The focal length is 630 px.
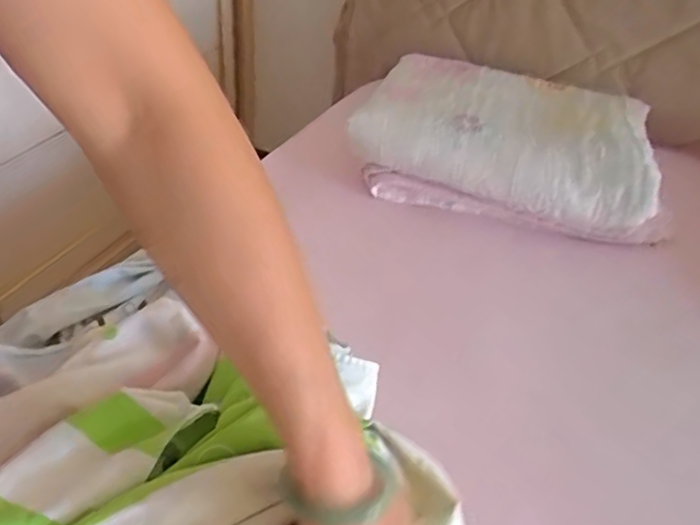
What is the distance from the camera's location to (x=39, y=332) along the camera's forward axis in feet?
1.98

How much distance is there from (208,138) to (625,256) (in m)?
0.64

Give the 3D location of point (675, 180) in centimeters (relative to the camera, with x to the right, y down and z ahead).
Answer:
(51.2, -13.0, 98.9)

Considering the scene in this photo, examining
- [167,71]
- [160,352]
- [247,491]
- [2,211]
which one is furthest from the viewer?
[2,211]

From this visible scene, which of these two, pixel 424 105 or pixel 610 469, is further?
pixel 424 105

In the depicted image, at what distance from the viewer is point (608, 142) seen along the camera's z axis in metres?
0.81

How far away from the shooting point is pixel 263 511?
15.50 inches

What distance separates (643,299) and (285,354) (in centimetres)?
53.1

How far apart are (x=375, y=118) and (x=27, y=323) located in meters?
0.49

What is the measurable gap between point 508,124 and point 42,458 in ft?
2.08

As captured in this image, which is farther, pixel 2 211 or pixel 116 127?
pixel 2 211

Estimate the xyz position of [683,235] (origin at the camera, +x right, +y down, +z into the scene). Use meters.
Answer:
(0.438, -0.035, 0.825)

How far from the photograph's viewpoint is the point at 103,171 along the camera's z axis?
312mm

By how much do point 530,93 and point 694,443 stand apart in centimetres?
56.2

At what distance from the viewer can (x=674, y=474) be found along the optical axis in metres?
0.56

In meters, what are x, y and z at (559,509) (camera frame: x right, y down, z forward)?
(0.182, 0.215, 0.548)

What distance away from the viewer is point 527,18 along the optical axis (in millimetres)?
1005

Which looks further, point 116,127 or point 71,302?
point 71,302

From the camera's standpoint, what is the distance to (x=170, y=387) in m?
0.52

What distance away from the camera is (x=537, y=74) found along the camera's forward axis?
1.05m

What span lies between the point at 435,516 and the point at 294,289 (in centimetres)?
22.6

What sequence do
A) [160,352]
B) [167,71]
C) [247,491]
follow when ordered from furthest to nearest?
[160,352], [247,491], [167,71]

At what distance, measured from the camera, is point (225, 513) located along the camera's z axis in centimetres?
39.7
